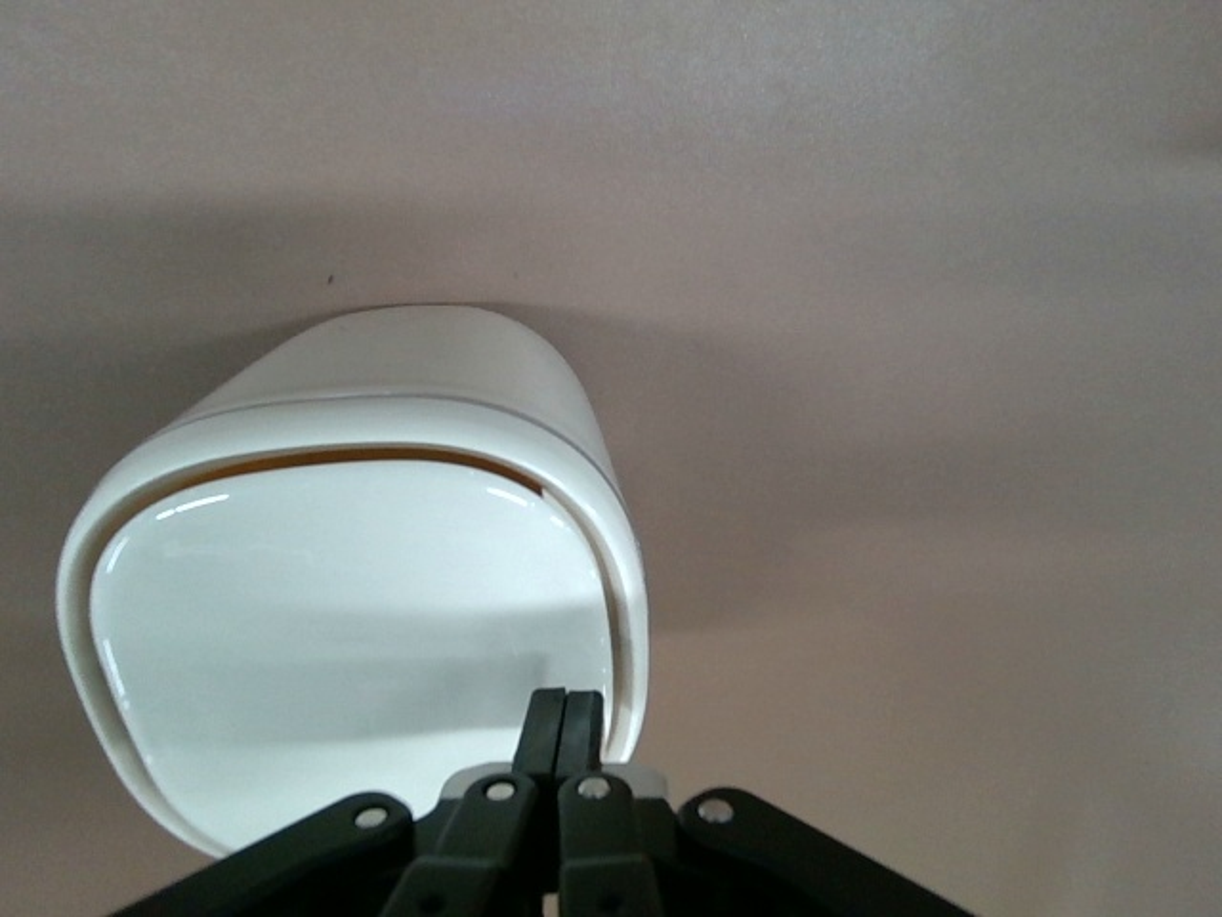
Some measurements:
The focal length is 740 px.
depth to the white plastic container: 16 cm
